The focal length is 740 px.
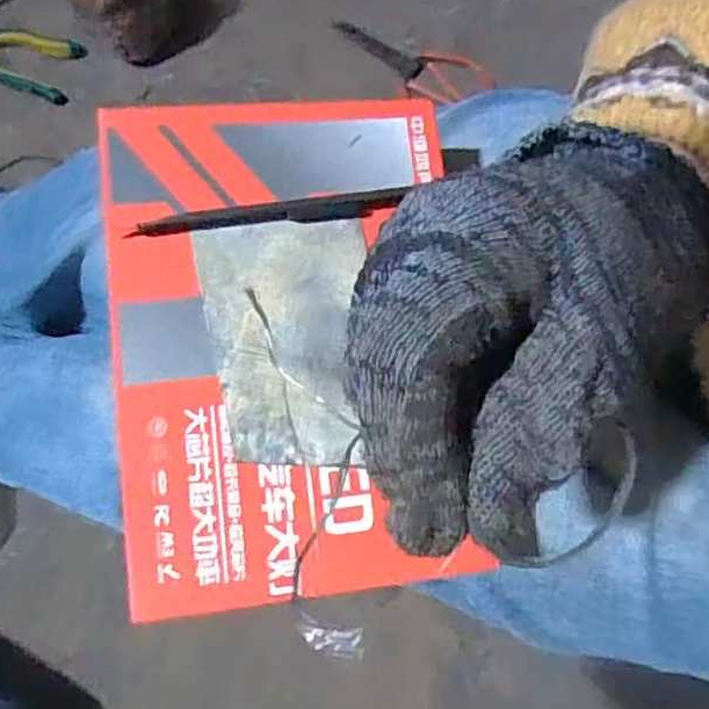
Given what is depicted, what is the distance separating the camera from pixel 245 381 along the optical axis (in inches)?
11.99

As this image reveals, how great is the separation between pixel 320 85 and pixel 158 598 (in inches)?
25.69

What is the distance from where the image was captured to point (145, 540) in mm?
292

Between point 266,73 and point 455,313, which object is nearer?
point 455,313

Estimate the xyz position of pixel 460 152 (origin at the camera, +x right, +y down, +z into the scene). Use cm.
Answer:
(5.8, -11.1, 40.4)

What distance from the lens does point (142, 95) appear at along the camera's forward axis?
31.27 inches

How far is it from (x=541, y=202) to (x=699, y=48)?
10.0cm

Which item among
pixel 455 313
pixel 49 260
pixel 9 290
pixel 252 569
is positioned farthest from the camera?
pixel 9 290

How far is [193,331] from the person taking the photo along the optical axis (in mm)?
304

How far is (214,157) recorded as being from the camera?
0.31m

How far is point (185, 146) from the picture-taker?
31.0 centimetres

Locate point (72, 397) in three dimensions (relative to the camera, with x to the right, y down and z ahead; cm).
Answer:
(-15.4, 2.3, 40.1)

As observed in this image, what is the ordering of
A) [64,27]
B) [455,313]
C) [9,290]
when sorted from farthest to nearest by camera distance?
[64,27]
[9,290]
[455,313]

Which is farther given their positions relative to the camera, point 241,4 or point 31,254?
point 241,4

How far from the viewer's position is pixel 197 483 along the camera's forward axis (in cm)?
29.7

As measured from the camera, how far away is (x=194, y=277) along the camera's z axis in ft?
1.00

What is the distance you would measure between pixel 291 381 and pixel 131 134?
12.5 cm

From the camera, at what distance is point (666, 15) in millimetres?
242

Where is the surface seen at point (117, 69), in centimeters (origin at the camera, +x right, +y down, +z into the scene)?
(-26.0, -31.4, 78.2)

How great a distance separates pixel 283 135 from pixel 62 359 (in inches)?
7.88

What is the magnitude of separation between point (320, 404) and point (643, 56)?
17.4 centimetres

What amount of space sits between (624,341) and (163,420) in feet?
0.60

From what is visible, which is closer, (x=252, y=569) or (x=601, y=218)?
(x=601, y=218)
